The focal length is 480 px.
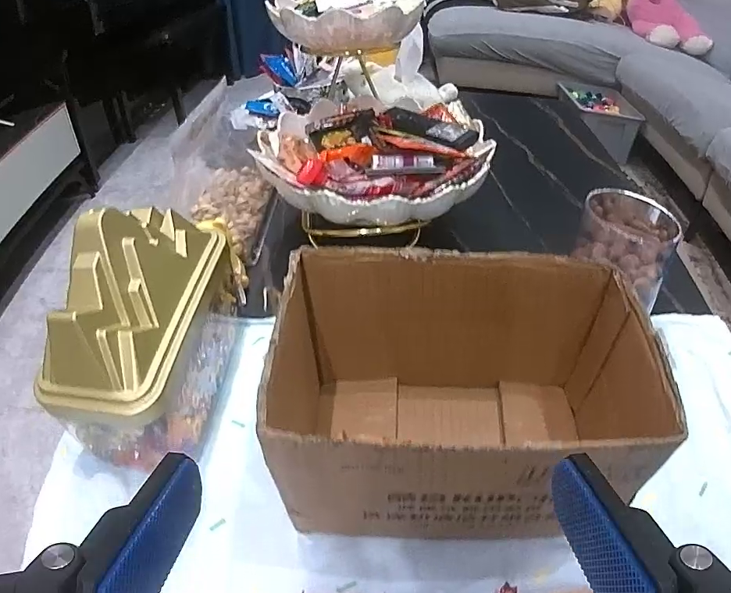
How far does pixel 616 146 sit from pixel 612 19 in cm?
90.5

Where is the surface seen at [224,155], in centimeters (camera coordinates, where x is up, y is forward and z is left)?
(17.0, 54.3, 16.9)

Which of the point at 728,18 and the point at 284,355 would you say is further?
the point at 728,18

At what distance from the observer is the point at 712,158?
1016mm

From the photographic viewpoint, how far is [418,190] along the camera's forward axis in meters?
0.504

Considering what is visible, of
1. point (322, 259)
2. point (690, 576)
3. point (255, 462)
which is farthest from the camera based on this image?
point (255, 462)

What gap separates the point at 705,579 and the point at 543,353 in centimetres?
33.0

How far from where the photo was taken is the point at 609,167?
0.746 metres

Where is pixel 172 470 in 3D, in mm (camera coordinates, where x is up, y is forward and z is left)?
(-39, 97, 44)

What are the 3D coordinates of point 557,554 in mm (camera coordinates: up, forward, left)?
(-191, 300, -143)

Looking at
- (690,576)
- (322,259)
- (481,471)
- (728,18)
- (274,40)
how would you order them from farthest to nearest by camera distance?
(274,40) → (728,18) → (322,259) → (481,471) → (690,576)

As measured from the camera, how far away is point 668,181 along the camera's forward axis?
1450 millimetres

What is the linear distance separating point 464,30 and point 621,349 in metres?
1.695

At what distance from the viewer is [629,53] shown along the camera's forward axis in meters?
1.506

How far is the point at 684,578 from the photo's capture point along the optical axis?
59 millimetres

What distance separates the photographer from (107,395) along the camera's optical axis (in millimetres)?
296

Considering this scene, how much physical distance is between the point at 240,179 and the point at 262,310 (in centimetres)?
25.8

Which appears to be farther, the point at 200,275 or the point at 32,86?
the point at 32,86

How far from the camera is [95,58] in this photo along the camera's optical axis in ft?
4.607

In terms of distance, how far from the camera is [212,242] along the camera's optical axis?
0.414 metres

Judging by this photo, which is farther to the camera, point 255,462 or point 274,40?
point 274,40

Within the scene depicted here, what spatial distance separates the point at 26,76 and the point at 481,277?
5.792ft

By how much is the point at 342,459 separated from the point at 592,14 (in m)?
2.371
